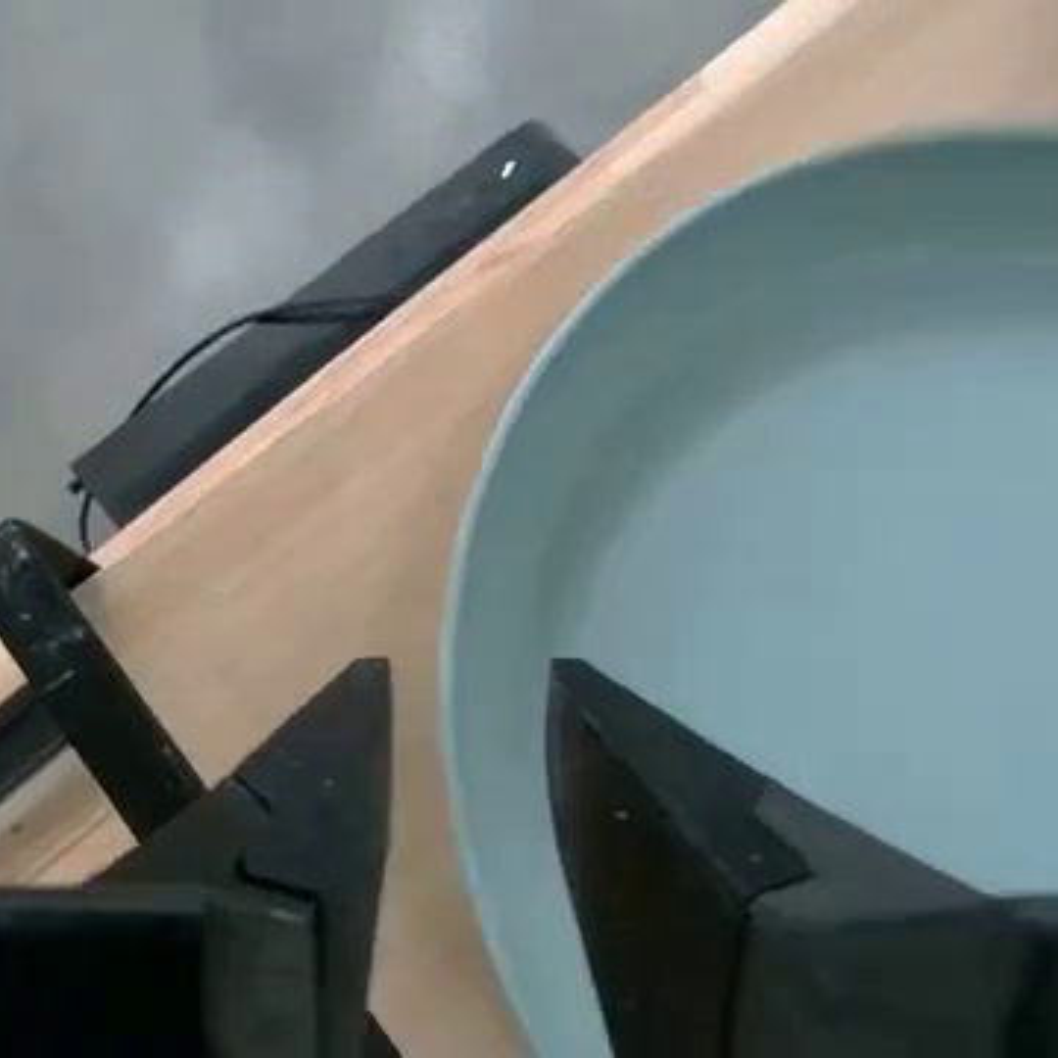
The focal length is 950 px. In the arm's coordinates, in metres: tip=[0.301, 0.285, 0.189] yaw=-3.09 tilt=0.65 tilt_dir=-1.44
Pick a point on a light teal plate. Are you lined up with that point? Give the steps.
Light teal plate: pixel (900, 498)
Spot straight below the gripper: (478, 723)
Gap right in the picture: about 0.067 m
Gap up in the picture: about 0.036 m
Picture right, in the arm's axes = (cos(yaw), sin(yaw)) = (cos(-3.09), sin(-3.09)) = (-0.999, -0.052)
Picture up, in the arm's axes = (-sin(yaw), cos(yaw)) = (0.052, -0.999)
Move = gap right * picture right + gap up * picture up = 0.067 * (-0.999, -0.052) + 0.036 * (0.052, -0.999) = (-0.065, -0.039) m
New position = tip + move = (0.301, 0.285) + (-0.065, -0.039) = (0.236, 0.246) m
Distance to move = sqrt((-0.065)^2 + (-0.039)^2) = 0.076 m
Lined up (within 0.02 m)? 0.076 >= 0.02, so no
